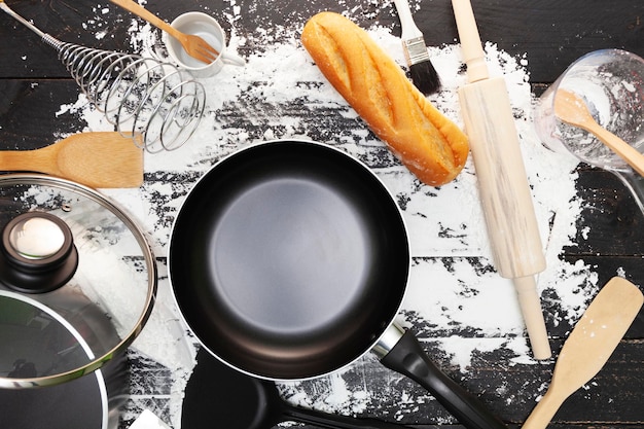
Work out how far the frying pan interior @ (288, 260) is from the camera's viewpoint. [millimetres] approximately 916 millimetres
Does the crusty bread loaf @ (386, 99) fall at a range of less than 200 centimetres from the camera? yes
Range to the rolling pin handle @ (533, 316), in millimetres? approximately 913 millimetres
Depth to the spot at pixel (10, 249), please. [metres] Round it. approximately 0.77 metres
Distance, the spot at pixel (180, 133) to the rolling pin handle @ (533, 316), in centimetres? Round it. approximately 41 centimetres
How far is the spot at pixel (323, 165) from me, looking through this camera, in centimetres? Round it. approximately 92 centimetres
